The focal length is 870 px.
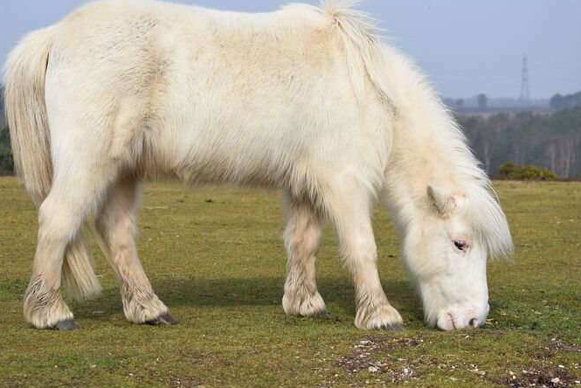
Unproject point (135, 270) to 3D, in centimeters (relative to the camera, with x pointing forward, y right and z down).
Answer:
(771, -138, 68)

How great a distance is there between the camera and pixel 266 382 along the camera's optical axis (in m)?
5.61

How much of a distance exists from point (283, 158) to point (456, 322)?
2.04 metres

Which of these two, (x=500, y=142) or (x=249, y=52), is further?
(x=500, y=142)

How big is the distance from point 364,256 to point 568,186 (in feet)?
51.5

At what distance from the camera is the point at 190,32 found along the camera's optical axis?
735 centimetres

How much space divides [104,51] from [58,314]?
2186 millimetres

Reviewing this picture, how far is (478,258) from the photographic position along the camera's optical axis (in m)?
7.50

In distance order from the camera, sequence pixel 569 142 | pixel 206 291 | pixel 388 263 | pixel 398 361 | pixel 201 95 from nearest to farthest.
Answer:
1. pixel 398 361
2. pixel 201 95
3. pixel 206 291
4. pixel 388 263
5. pixel 569 142

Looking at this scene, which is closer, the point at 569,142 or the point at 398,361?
the point at 398,361

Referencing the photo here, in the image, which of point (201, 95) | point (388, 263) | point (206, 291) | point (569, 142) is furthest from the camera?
point (569, 142)

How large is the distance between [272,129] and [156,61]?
1129 mm

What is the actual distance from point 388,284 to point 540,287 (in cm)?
165

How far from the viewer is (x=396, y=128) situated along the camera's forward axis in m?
7.82

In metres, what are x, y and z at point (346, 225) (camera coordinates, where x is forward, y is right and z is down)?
(7.51, 0.48, 0.27)

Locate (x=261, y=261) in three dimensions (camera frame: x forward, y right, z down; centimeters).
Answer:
(1128, -38, 88)

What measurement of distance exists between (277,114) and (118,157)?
140 cm

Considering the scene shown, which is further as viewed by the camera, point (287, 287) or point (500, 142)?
point (500, 142)

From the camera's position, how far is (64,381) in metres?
5.53

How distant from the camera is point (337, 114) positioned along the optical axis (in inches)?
297

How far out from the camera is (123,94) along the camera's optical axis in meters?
7.08

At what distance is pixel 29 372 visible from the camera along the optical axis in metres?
5.70

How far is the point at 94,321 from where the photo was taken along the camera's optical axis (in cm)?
764
